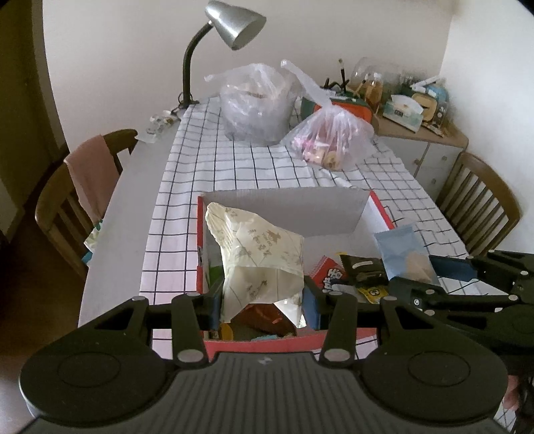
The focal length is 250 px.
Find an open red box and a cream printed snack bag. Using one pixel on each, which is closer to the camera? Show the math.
Open red box: pixel (379, 208), depth ≈ 37.0 cm
Cream printed snack bag: pixel (260, 253), depth ≈ 12.7 cm
Depths: 12.7 < 37.0
Closer to the camera: cream printed snack bag
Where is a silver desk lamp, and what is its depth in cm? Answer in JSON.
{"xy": [233, 23], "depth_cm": 50.5}
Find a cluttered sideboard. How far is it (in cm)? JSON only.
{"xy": [420, 117], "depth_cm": 80.7}
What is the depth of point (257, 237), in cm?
13.1
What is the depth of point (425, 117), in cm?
93.3
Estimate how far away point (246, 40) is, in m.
0.593
